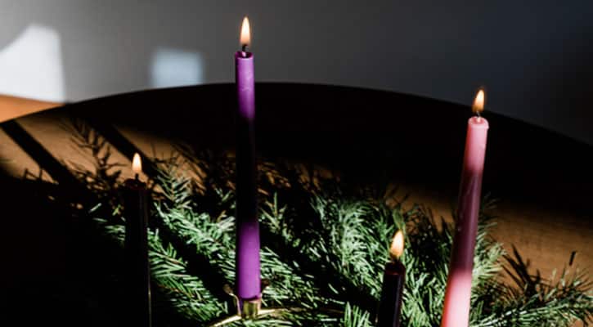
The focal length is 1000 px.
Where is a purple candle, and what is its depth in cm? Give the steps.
Location: (247, 181)
Edge pixels: (244, 20), (247, 309)
Size in the image = sqrt((247 - 244)**2 + (309 - 20)**2) = 289 px
Real size ~ 28.0 cm
Depth = focal length * real size / size in the image = 1000 * 28.0 / 289 = 96.9 cm
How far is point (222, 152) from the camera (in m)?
1.236
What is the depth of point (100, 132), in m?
1.247
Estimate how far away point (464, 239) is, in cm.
88.9
